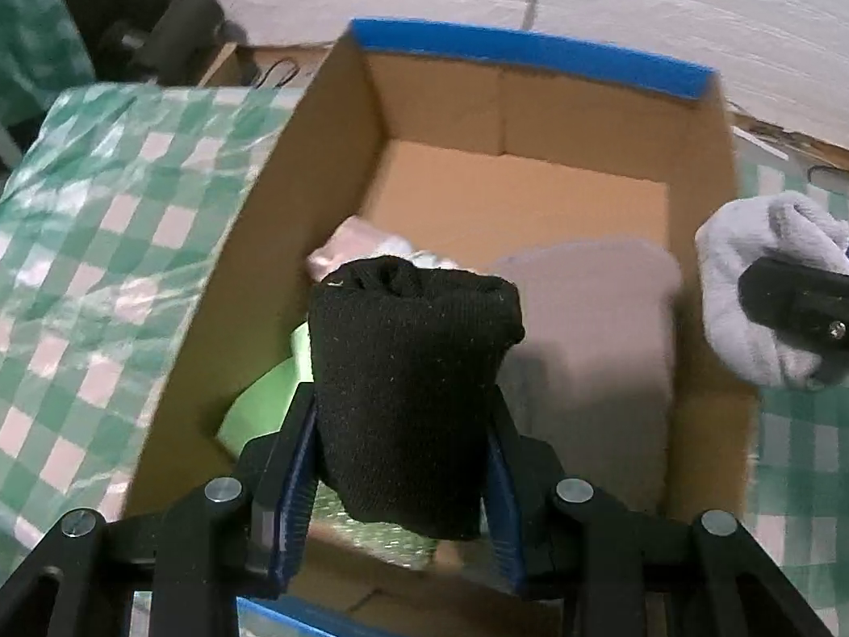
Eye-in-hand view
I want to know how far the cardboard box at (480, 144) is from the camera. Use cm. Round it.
34 centimetres from the camera.
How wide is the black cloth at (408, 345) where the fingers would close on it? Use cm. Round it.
Maybe 4 centimetres.
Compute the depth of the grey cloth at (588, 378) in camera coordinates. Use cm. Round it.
23 centimetres.
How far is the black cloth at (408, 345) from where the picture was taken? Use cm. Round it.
Estimated at 10 centimetres.
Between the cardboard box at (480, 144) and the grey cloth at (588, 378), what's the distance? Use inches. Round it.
Somewhere around 7 inches.
